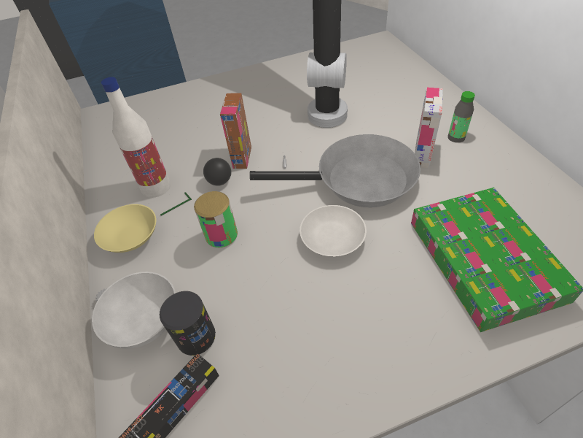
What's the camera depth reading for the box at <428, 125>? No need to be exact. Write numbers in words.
nine hundred forty-four millimetres
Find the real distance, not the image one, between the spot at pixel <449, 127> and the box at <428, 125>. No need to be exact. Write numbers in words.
two hundred twenty-eight millimetres
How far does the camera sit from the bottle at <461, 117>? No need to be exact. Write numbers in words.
one thousand thirty-three millimetres
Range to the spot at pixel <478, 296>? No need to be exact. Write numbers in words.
seven hundred forty millimetres
